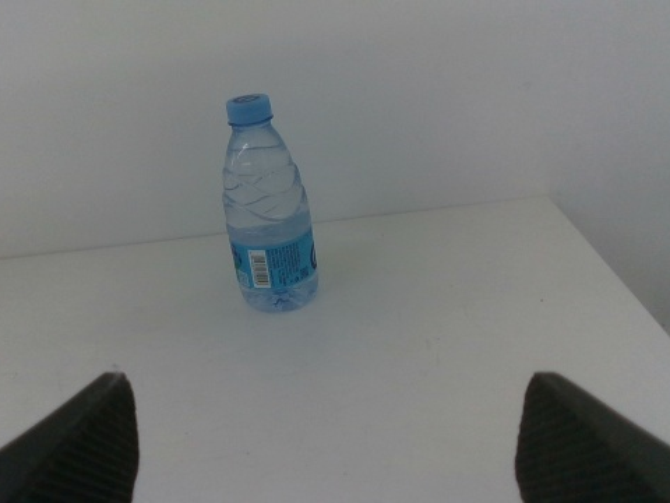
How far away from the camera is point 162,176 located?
62.7 centimetres

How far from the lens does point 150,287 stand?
55.9 centimetres

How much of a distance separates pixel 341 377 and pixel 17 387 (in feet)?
0.759

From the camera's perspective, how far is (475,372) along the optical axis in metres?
0.404

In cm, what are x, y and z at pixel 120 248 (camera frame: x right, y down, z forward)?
(-22.1, -0.4, 63.9)

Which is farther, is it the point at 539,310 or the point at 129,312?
the point at 129,312

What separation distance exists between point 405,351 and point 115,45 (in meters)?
0.379

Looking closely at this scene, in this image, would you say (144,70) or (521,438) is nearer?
(521,438)

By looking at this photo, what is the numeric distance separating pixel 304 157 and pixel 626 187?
314mm

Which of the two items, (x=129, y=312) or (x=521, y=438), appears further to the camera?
(x=129, y=312)

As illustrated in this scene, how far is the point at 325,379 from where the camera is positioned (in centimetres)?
41.4

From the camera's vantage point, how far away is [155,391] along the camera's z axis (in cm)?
42.0

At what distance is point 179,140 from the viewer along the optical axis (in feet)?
1.997

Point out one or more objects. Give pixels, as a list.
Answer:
- water bottle (268, 210)

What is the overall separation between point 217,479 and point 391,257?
0.271 meters

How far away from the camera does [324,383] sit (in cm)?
41.0

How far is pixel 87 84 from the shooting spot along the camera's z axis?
58.1 centimetres

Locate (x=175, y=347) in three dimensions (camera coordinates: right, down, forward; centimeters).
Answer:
(-12.0, 7.2, 46.6)
